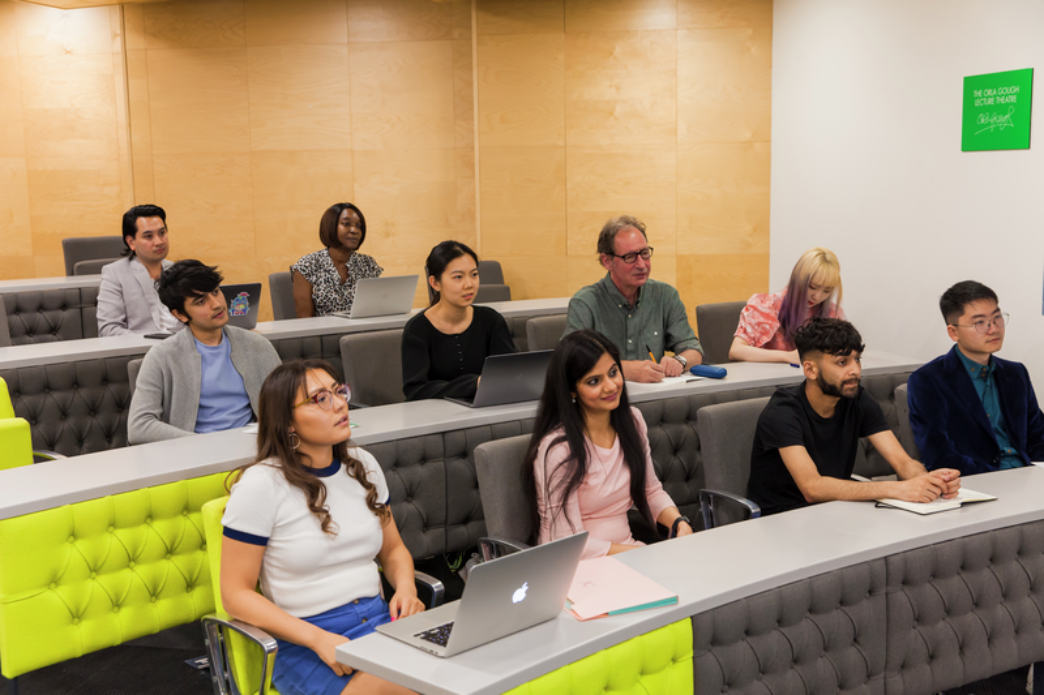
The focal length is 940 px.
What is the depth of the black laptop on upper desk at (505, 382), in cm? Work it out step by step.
Endpoints: (444, 397), (544, 385)
True span ≈ 33.9 cm
Apparent span = √((544 - 444)² + (397 - 385)²) = 101 px
Depth = focal length · true span / apparent span = 940 · 33.9 / 101 = 315.5 cm
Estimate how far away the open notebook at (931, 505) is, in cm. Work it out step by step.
Endpoints: (877, 506), (980, 492)
True span ≈ 26.7 cm
Apparent span = √((980 - 877)² + (506 - 492)²) = 104 px
Depth = focal length · true span / apparent span = 940 · 26.7 / 104 = 241.3 cm
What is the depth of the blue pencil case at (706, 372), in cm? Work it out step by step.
Endpoints: (690, 369), (727, 373)
True span ≈ 14.0 cm
Apparent span = √((727 - 690)² + (373 - 369)²) = 37 px
Depth = focal length · true span / apparent span = 940 · 14.0 / 37 = 355.7 cm
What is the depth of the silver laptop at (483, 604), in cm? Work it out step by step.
Endpoints: (376, 629), (580, 554)
True span ≈ 39.6 cm
Apparent span = √((580 - 376)² + (629 - 554)²) = 217 px
Depth = focal length · true span / apparent span = 940 · 39.6 / 217 = 171.5 cm
